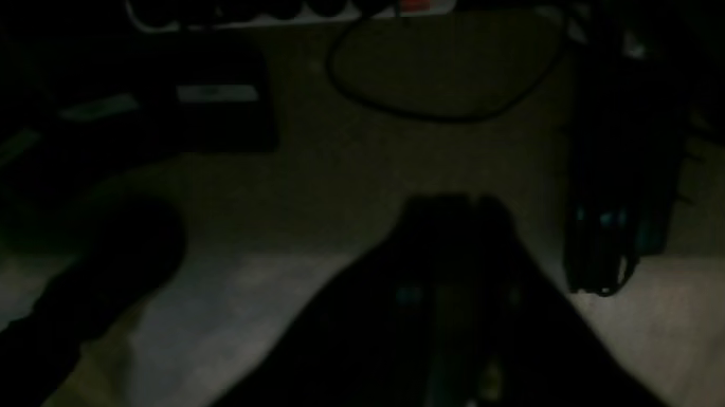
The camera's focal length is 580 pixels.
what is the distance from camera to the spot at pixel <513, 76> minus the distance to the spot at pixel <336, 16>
8.9 centimetres.
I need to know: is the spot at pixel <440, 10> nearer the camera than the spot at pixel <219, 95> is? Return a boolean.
True
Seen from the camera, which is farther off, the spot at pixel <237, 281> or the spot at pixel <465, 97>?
The spot at pixel <237, 281>.
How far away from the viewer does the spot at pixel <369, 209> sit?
74.9 centimetres.
